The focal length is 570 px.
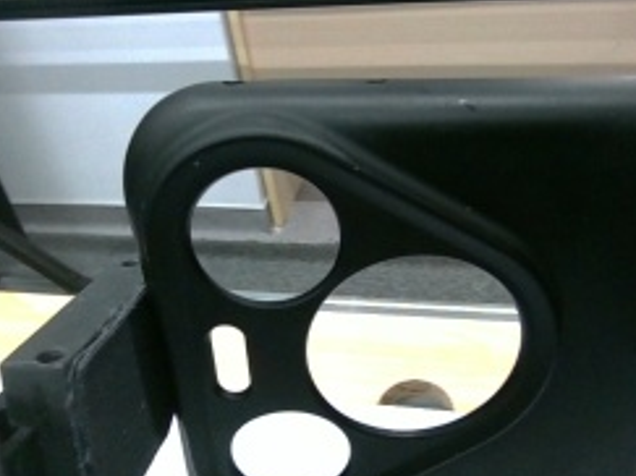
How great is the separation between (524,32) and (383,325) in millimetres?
977

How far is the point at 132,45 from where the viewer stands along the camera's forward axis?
4.506 ft

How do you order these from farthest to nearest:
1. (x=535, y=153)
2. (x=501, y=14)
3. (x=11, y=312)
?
(x=501, y=14)
(x=11, y=312)
(x=535, y=153)

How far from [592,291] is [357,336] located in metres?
0.351

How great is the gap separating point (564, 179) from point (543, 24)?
1.245 metres

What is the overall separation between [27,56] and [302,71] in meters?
0.688

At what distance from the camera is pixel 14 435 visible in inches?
2.69

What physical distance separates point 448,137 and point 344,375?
32.7 centimetres

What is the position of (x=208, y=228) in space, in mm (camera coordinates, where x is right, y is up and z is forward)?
(-309, 26, 1668)

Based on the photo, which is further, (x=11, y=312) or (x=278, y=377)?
(x=11, y=312)

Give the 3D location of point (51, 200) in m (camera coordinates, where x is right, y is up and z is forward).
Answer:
(-0.778, 0.111, 1.747)

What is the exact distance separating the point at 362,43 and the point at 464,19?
230 millimetres

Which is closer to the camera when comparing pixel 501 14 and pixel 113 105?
pixel 501 14

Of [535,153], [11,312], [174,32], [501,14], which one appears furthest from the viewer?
[174,32]

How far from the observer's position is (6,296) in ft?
1.708

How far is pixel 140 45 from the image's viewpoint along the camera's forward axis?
1369 mm

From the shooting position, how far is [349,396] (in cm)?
36.0

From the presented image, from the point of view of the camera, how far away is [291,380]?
0.084 meters

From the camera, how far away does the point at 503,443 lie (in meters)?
0.086

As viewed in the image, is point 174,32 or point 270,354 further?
point 174,32

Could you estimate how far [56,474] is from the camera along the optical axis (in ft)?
0.233

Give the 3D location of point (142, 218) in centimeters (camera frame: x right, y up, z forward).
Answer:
(-2.3, 0.3, 7.7)

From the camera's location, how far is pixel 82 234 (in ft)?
5.707
